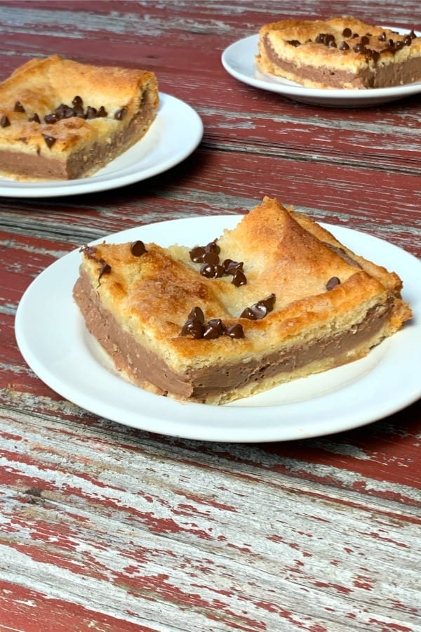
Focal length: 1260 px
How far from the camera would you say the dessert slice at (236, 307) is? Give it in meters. approximately 0.46 m
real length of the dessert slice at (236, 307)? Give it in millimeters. approximately 113 mm
